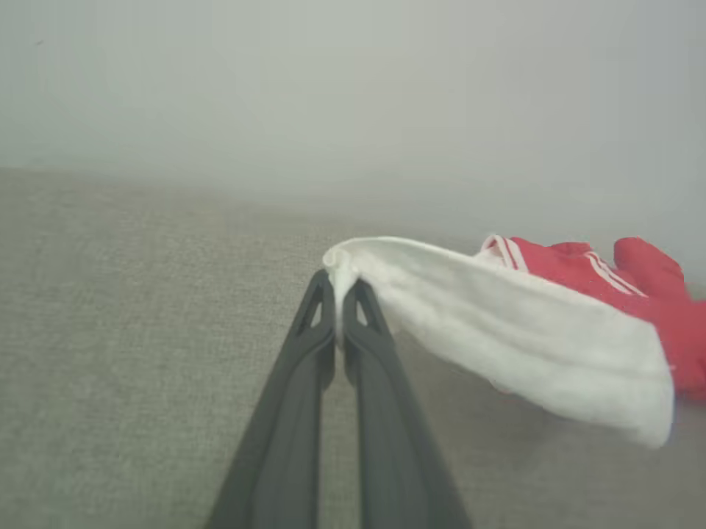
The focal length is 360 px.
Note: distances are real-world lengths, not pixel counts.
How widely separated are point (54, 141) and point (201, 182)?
170 mm

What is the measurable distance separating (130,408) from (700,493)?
0.300 m

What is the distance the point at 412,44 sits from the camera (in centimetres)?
34.2

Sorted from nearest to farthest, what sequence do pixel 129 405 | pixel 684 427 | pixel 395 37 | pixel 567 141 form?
pixel 129 405 → pixel 684 427 → pixel 395 37 → pixel 567 141

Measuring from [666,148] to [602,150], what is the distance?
0.082 meters

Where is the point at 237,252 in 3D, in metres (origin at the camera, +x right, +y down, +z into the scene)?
(-0.080, -0.008, 0.247)

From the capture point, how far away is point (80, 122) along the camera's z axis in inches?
15.23

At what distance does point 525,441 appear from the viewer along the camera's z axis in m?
0.190

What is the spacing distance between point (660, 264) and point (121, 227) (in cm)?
34.3

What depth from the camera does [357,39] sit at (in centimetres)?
33.8

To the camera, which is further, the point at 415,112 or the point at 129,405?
the point at 415,112

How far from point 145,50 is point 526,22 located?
0.371m

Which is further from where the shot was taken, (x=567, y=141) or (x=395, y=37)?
(x=567, y=141)

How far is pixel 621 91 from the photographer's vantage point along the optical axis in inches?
14.68

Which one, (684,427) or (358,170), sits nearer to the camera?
(684,427)

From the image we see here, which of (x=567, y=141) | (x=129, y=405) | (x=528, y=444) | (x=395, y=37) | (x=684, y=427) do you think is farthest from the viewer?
(x=567, y=141)

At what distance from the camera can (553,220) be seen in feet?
1.595

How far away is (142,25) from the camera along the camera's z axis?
32.6 centimetres

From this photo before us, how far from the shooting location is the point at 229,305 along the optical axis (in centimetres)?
20.9

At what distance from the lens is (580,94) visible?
37.5 cm

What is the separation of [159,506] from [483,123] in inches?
16.60

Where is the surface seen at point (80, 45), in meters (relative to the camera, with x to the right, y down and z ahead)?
(-0.270, -0.217, 0.336)

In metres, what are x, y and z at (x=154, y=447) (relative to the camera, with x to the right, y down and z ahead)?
(-0.081, 0.075, 0.146)
